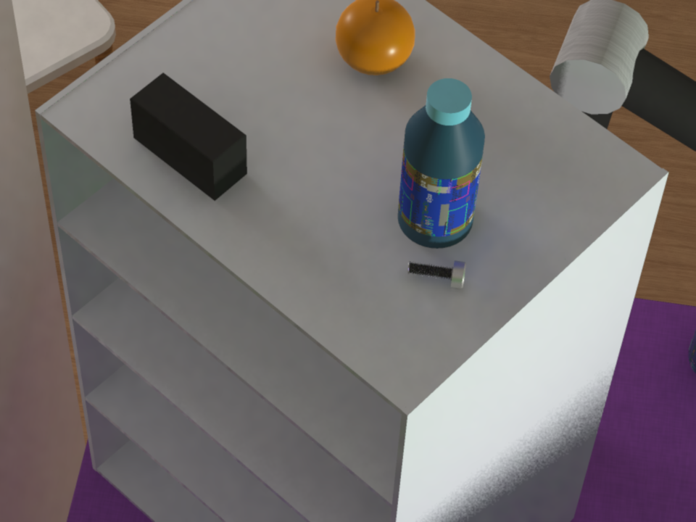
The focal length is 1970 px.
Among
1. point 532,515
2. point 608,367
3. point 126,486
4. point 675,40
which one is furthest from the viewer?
point 675,40

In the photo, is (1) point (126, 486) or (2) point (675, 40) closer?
(1) point (126, 486)

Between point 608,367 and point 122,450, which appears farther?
point 122,450

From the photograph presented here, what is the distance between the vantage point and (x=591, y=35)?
1503 mm

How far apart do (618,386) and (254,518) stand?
1.481 ft

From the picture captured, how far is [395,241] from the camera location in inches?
55.60

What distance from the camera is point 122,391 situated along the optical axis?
5.959 feet

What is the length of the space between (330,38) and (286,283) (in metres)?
0.230

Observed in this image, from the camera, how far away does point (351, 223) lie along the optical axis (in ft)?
4.659

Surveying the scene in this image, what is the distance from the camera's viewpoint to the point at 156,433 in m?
1.793

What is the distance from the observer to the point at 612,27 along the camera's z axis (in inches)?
59.34

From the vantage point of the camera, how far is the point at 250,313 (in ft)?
5.050

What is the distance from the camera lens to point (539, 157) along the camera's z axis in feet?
4.787

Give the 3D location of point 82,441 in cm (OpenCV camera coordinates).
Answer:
(-34.0, 23.1, 252.0)

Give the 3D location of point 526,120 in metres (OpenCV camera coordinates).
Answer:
(0.134, -0.105, 1.478)

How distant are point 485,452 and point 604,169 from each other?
246mm

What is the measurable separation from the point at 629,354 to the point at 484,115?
61.3 centimetres
